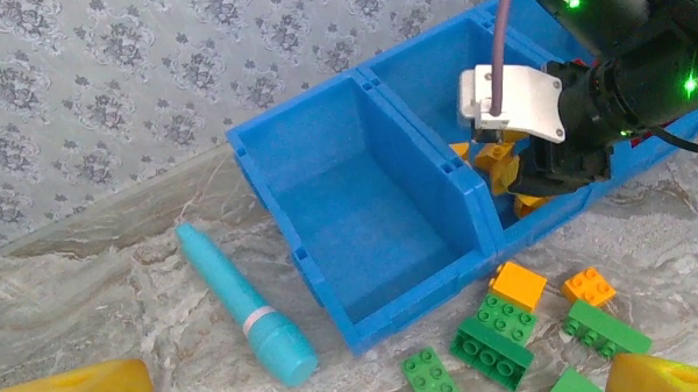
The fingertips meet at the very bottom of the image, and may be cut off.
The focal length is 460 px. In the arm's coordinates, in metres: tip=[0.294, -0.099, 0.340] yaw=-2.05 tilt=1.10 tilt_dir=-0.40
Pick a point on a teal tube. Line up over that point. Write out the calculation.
Teal tube: at (279, 344)
Going straight down, the gripper lands: below the picture
Gap right in the picture ≈ -0.126 m
Gap up in the picture ≈ 0.117 m
Picture right, in the arm's axes = (cos(yaw), sin(yaw)) = (cos(-2.05), sin(-2.05)) = (-0.461, -0.887)
Picture up, in the arm's axes = (-sin(yaw), cos(yaw)) = (0.887, -0.461)
Move = gap right * picture right + gap up * picture up = -0.126 * (-0.461, -0.887) + 0.117 * (0.887, -0.461) = (0.162, 0.058) m
Goal = tip + move = (0.294, -0.099) + (0.162, 0.058) = (0.456, -0.041) m
Distance to move = sqrt(0.162^2 + 0.058^2) = 0.172 m
Lined up before moving (within 0.02 m)? 0.172 >= 0.02, so no
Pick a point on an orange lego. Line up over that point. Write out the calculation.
Orange lego: at (588, 286)
Going straight down, the gripper lands: below the picture
Gap right in the picture ≈ 0.146 m
Gap up in the picture ≈ 0.165 m
Picture right, in the arm's axes = (cos(yaw), sin(yaw)) = (cos(-2.05), sin(-2.05)) = (-0.461, -0.887)
Picture up, in the arm's axes = (-sin(yaw), cos(yaw)) = (0.887, -0.461)
Move = gap right * picture right + gap up * picture up = 0.146 * (-0.461, -0.887) + 0.165 * (0.887, -0.461) = (0.079, -0.206) m
Goal = tip + move = (0.294, -0.099) + (0.079, -0.206) = (0.373, -0.305) m
Distance to move = sqrt(0.079^2 + (-0.206)^2) = 0.221 m
Lined up before moving (within 0.02 m)? 0.221 >= 0.02, so no
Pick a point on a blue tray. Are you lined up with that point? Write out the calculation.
Blue tray: at (391, 225)
Going straight down, the gripper lands: below the picture
Gap right in the picture ≈ -0.030 m
Gap up in the picture ≈ 0.258 m
Picture right, in the arm's axes = (cos(yaw), sin(yaw)) = (cos(-2.05), sin(-2.05)) = (-0.461, -0.887)
Picture up, in the arm's axes = (-sin(yaw), cos(yaw)) = (0.887, -0.461)
Move = gap right * picture right + gap up * picture up = -0.030 * (-0.461, -0.887) + 0.258 * (0.887, -0.461) = (0.243, -0.092) m
Goal = tip + move = (0.294, -0.099) + (0.243, -0.092) = (0.537, -0.191) m
Distance to move = sqrt(0.243^2 + (-0.092)^2) = 0.260 m
Lined up (within 0.02 m)? 0.260 >= 0.02, so no
